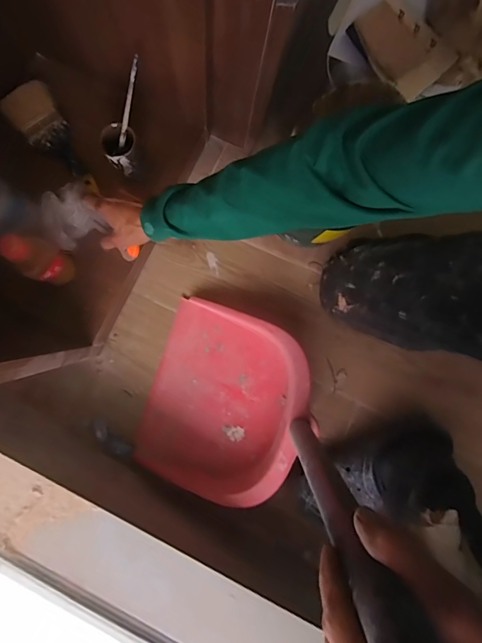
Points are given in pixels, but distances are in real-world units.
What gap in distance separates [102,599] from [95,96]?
0.70m

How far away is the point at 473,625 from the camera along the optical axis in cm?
21.1

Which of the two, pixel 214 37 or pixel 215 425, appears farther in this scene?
pixel 215 425

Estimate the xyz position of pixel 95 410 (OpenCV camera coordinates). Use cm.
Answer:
(-24.5, 13.7, 68.6)

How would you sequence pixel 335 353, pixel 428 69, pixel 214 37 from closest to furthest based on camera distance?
pixel 214 37, pixel 428 69, pixel 335 353

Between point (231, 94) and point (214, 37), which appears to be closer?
point (214, 37)

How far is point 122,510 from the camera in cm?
55.2

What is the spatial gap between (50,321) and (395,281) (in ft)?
1.63

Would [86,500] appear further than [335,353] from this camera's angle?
No

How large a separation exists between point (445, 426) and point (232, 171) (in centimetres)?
58.5

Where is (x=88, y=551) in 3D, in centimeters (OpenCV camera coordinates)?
(-18.9, 26.7, 53.3)

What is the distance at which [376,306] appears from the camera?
58.6cm

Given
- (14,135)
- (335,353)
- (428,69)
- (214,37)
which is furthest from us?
(335,353)

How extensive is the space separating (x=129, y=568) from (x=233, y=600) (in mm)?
132

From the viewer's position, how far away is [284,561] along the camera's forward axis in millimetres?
652

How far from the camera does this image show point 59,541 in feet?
1.74

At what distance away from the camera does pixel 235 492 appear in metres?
0.65

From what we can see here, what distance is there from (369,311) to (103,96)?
542 mm

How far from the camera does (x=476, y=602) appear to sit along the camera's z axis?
220mm

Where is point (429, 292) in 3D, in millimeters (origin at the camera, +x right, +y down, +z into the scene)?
(233, -44, 531)

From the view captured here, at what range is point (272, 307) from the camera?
71.2cm

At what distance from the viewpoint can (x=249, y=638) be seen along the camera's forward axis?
55.5 cm

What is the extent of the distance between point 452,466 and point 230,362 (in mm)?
338
